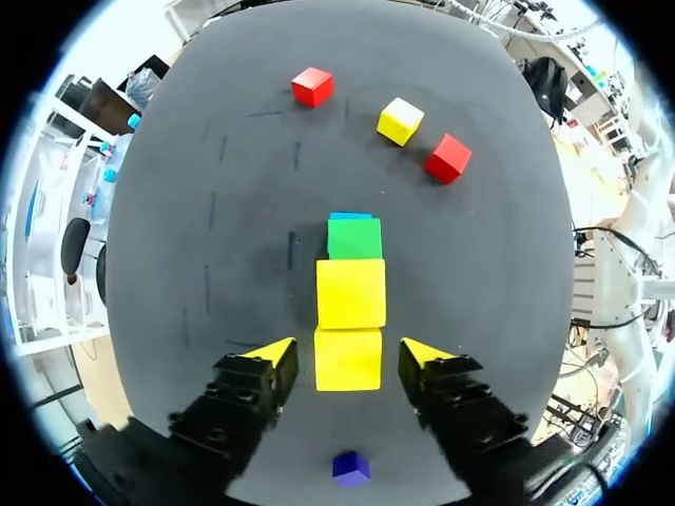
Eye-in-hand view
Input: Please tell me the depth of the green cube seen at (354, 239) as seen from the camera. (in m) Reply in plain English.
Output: The green cube seen at (354, 239) appears at a camera distance of 0.126 m.
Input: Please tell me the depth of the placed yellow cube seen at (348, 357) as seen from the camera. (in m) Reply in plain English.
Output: The placed yellow cube seen at (348, 357) appears at a camera distance of 0.094 m.
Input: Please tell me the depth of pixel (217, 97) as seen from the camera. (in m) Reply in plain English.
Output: Pixel (217, 97) appears at a camera distance of 0.191 m.
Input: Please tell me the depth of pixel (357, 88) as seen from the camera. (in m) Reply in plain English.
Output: Pixel (357, 88) appears at a camera distance of 0.196 m.
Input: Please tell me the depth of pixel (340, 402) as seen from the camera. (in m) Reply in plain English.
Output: Pixel (340, 402) appears at a camera distance of 0.177 m.
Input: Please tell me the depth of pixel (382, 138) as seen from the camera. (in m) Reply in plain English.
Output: Pixel (382, 138) appears at a camera distance of 0.192 m.
